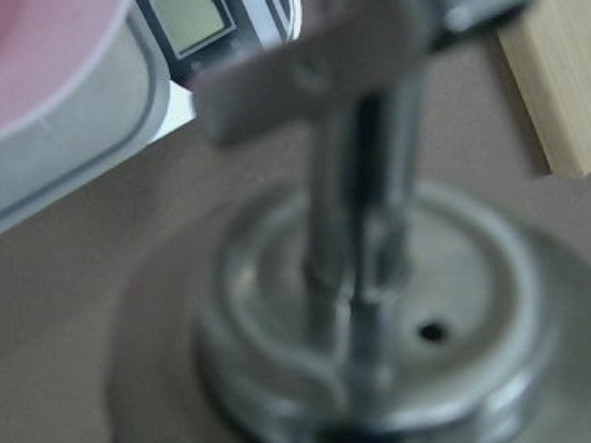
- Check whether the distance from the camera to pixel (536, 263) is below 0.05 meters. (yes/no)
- No.
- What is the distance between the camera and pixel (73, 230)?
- 0.239 meters.
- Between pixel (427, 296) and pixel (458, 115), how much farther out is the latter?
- 0.191 meters.
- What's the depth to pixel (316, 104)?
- 0.091 meters.
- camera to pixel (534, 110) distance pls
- 0.313 meters.
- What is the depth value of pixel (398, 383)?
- 0.101 meters.
